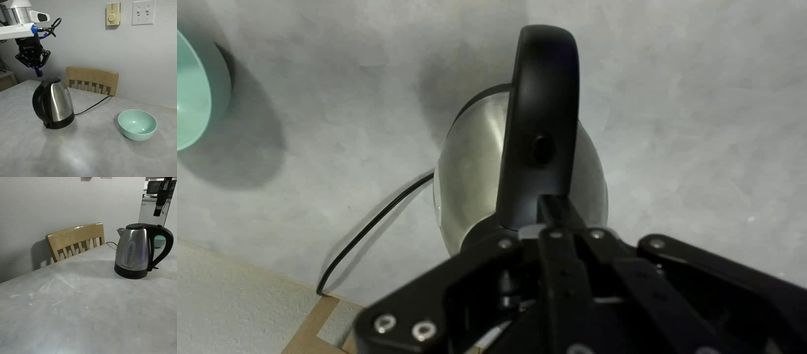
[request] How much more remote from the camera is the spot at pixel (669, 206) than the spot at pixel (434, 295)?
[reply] It's 14.4 inches farther away.
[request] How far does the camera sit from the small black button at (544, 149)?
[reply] Estimated at 8.0 inches.
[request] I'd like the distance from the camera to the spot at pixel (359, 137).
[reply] Its depth is about 17.4 inches.
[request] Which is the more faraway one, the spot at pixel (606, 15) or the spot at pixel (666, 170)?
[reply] It's the spot at pixel (666, 170).
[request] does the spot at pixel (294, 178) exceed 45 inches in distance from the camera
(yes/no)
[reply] No
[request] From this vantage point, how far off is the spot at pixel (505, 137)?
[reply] Estimated at 8.4 inches.
